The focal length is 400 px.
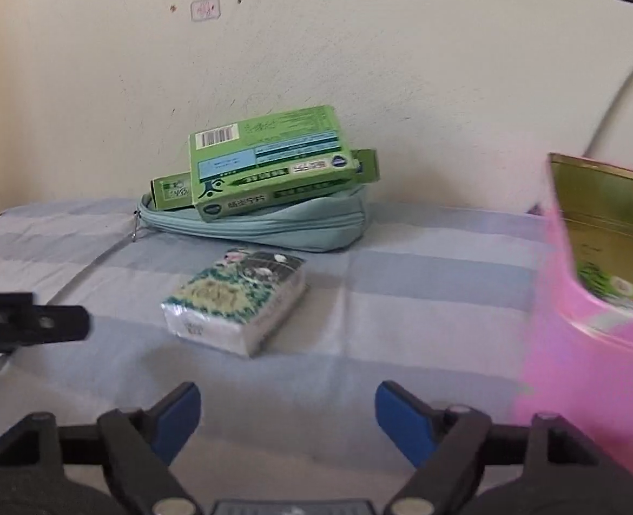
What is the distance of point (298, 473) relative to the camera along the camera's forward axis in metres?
0.132

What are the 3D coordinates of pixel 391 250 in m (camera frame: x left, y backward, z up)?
(-0.055, -0.291, 0.006)

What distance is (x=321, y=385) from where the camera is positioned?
0.173m

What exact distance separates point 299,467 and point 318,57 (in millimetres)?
345

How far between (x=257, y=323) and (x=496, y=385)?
0.386 feet

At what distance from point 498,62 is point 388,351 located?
290 millimetres

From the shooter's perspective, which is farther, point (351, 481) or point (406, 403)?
point (351, 481)

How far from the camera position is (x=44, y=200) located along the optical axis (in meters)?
0.505

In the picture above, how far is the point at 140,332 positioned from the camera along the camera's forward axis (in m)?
0.213

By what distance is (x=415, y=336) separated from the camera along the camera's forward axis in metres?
0.200

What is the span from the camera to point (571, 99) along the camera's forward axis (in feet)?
1.007

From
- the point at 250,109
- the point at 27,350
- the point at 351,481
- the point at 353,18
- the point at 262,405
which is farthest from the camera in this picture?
the point at 250,109

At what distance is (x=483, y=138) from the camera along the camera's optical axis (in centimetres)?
35.0

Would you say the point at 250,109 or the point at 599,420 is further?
the point at 250,109

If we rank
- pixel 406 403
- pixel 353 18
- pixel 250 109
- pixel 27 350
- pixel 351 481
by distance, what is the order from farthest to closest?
pixel 250 109, pixel 353 18, pixel 27 350, pixel 351 481, pixel 406 403

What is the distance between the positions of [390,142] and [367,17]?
0.411 feet

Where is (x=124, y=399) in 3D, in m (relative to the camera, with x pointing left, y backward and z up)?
(0.091, -0.167, -0.066)

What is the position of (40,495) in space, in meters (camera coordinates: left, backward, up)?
(0.045, -0.046, -0.038)

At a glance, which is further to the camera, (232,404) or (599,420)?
(232,404)

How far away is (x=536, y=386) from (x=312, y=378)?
9.7cm

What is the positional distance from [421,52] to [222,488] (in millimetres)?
364

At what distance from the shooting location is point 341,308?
22.5 centimetres

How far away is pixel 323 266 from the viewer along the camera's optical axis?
271 millimetres
